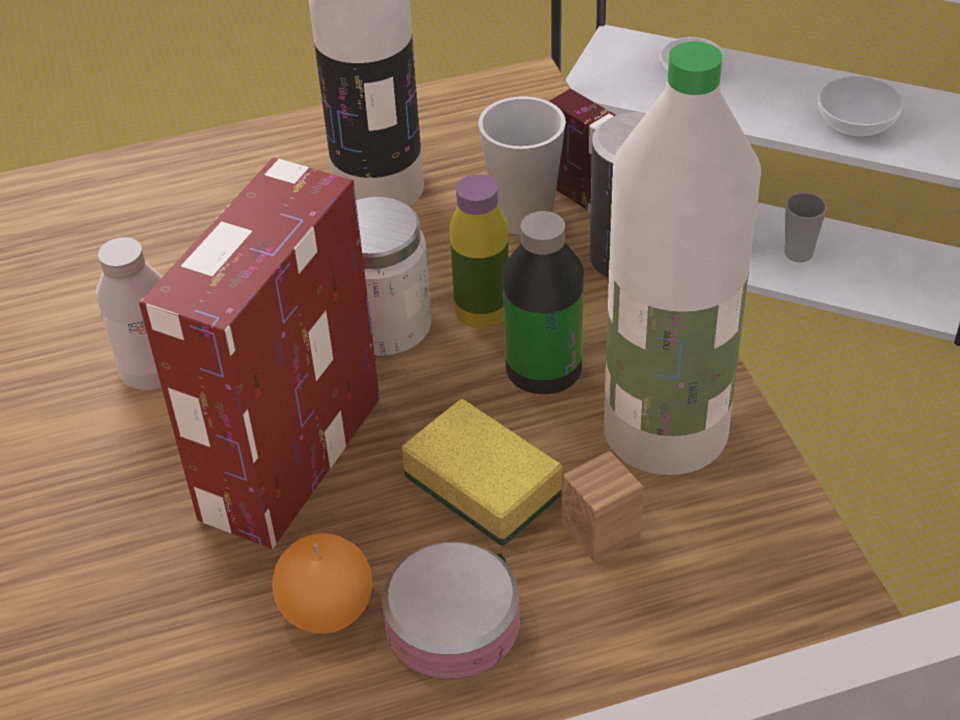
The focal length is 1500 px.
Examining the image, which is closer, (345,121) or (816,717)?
(816,717)

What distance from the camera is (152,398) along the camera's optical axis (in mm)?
1102

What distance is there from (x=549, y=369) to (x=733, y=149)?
0.857ft

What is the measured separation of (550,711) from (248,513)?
236 mm

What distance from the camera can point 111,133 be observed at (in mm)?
2864

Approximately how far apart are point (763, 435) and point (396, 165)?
372mm

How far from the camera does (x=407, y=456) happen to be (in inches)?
40.14

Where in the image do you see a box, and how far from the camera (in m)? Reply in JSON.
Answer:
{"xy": [266, 348], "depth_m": 0.908}

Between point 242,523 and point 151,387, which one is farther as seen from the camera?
point 151,387

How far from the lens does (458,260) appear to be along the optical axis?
1.102 meters

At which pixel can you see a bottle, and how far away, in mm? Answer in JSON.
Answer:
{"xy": [543, 308], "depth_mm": 1030}

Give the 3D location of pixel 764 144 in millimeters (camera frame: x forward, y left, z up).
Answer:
(2279, -432, 327)

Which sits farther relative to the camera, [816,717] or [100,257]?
[100,257]

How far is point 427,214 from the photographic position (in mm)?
1239

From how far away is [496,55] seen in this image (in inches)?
118.22

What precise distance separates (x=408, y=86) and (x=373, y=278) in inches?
7.54

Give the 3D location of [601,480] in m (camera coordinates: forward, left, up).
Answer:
(0.963, -0.078, -0.077)

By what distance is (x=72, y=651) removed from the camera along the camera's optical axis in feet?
3.113

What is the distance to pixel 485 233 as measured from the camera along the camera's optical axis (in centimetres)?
108.0
